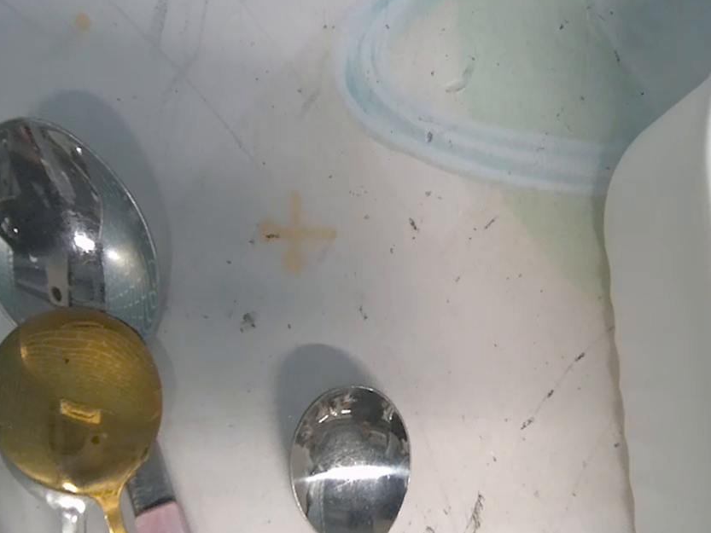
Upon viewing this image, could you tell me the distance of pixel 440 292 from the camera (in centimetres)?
19.1

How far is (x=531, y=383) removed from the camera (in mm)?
192

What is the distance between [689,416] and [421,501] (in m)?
0.085

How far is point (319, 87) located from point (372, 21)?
2.9cm

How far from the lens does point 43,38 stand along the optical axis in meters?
0.183

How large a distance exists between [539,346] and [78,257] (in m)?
0.143

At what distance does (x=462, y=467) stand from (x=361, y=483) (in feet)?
0.139

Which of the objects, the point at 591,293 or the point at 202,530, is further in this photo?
the point at 591,293

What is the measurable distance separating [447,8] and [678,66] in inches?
3.74

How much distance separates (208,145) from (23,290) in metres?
0.064

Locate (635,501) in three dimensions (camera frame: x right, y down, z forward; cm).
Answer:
(9.8, 7.7, 18.6)

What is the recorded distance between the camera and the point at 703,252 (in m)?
0.139

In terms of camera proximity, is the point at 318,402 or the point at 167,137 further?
the point at 167,137

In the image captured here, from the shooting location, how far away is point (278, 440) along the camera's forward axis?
176mm

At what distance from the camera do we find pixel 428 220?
194 mm

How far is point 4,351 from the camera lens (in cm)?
15.6

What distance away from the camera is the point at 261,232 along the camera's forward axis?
18.5cm

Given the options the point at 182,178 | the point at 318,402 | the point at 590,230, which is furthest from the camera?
the point at 590,230

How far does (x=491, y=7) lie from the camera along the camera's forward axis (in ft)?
0.687

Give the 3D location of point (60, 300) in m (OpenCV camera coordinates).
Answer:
(-0.075, 0.009, 0.157)

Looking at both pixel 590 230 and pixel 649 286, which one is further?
pixel 590 230

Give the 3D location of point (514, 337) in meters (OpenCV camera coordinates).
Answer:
(0.056, 0.024, 0.193)

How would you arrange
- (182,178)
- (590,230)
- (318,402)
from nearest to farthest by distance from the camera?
(318,402), (182,178), (590,230)
